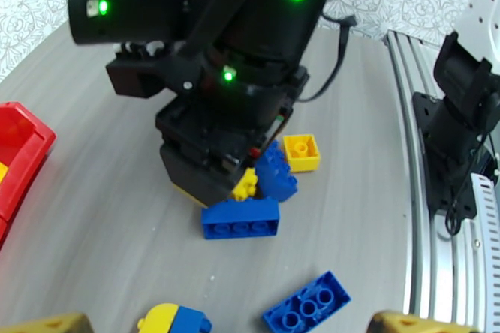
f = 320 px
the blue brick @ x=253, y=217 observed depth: 24.7 cm
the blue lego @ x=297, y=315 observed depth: 21.2 cm
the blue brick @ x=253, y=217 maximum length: 6.1 cm
